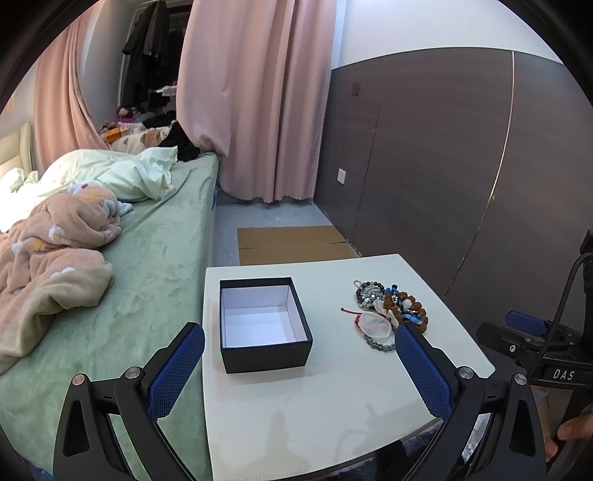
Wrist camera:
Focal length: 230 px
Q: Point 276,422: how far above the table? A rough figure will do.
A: 0 inches.
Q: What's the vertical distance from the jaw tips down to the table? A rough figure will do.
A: 6 inches.
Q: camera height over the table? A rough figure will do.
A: 10 inches.
